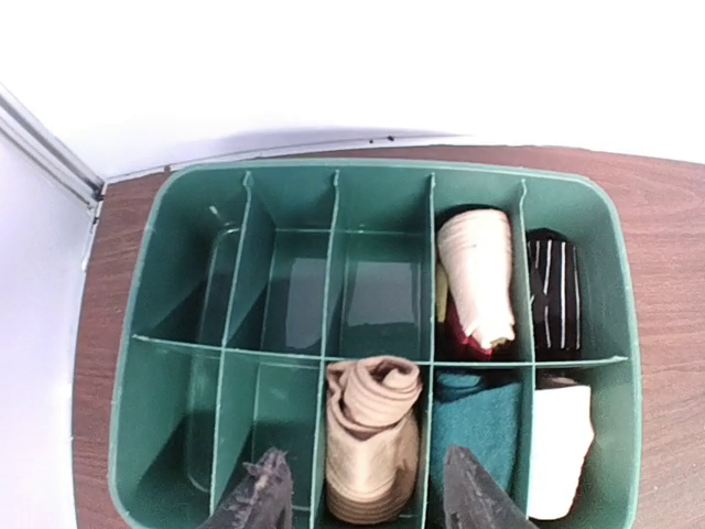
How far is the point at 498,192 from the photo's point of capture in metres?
0.23

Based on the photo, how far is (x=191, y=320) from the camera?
27.1 centimetres

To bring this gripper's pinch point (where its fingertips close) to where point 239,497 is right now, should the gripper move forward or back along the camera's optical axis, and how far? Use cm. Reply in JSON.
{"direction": "back", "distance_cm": 2.7}

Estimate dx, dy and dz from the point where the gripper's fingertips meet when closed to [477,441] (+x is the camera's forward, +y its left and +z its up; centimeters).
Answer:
(9.9, -6.5, -4.3)

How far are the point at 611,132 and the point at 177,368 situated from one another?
462mm

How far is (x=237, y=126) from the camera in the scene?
0.30 metres

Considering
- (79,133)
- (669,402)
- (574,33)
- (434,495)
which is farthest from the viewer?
(79,133)

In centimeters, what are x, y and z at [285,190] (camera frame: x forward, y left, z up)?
(25.5, 5.5, 6.1)

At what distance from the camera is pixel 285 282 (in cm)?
29.2

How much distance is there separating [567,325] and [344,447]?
172 mm

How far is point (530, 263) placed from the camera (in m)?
0.25

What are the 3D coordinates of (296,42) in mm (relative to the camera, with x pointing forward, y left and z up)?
(224, 47, 164)

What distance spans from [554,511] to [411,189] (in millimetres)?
225

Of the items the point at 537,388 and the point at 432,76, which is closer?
the point at 537,388

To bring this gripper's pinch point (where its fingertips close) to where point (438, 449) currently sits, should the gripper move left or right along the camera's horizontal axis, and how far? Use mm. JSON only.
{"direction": "right", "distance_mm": 42}

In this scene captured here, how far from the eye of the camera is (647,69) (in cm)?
22.5

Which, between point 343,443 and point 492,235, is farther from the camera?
point 492,235

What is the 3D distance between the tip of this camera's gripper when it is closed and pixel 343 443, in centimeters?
10.4

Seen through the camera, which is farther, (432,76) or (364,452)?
(432,76)

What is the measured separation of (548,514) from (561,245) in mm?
185

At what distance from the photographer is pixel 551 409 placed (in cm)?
19.1

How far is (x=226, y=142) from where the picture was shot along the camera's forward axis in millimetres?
321

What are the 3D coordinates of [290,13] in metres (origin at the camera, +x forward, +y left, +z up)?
(0.200, 0.048, 0.173)

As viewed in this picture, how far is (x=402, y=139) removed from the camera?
1.088ft

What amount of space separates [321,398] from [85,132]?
1.065 feet

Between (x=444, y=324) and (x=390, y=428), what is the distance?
0.08 metres

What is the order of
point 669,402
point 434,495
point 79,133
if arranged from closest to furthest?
point 434,495, point 669,402, point 79,133
